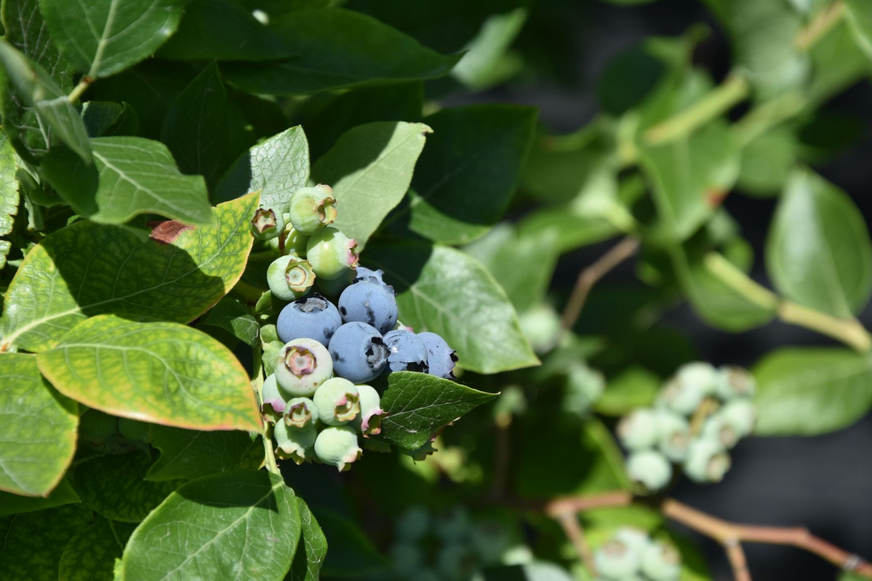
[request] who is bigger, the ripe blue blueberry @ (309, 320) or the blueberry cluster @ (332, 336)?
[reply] The blueberry cluster.
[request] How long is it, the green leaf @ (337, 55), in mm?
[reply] 54 mm.
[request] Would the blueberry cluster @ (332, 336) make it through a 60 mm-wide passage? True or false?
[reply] True.
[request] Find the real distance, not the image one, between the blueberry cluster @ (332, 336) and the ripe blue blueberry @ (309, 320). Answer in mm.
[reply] 6 mm.
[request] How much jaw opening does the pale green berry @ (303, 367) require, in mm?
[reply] 12 mm.
